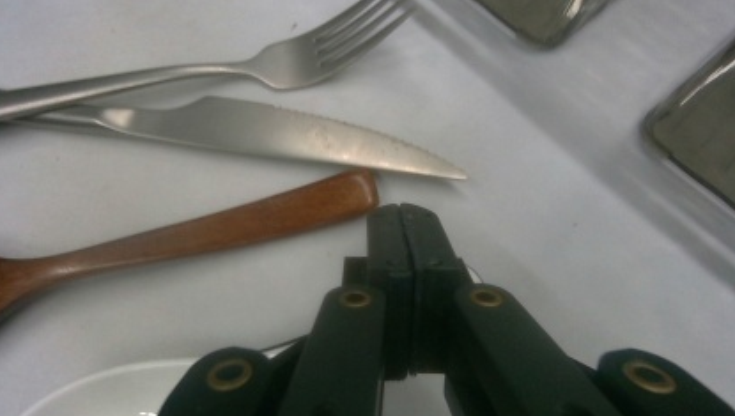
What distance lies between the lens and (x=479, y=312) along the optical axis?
0.215 ft

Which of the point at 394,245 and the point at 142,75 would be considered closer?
the point at 394,245

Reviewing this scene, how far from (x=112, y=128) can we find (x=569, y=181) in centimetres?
16.1

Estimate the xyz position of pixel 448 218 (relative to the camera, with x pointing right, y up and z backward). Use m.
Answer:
(0.027, -0.003, -0.126)

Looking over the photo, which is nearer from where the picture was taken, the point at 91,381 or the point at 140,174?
the point at 91,381

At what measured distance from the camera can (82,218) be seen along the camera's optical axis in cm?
13.0

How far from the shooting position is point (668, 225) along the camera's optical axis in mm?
124

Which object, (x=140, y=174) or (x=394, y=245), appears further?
(x=140, y=174)

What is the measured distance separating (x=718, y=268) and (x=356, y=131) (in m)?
0.121

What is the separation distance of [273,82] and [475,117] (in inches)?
2.98

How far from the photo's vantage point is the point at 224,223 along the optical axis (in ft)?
0.394

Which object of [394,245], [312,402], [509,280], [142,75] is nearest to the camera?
[312,402]

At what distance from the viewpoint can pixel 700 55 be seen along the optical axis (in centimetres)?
14.5

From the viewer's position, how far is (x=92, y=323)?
0.118 meters

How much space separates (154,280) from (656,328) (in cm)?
15.4

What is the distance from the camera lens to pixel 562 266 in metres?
0.121

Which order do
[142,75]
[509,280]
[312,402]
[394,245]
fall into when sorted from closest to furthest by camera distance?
[312,402] < [394,245] < [509,280] < [142,75]

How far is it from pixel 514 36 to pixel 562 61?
2.0cm

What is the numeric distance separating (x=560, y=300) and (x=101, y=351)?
0.141 meters

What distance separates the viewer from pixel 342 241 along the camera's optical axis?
0.410ft

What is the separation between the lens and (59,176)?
13.5 centimetres

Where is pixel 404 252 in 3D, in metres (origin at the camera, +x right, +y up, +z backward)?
(0.008, -0.009, -0.081)

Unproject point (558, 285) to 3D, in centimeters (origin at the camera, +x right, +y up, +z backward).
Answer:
(5.9, -2.4, -11.9)
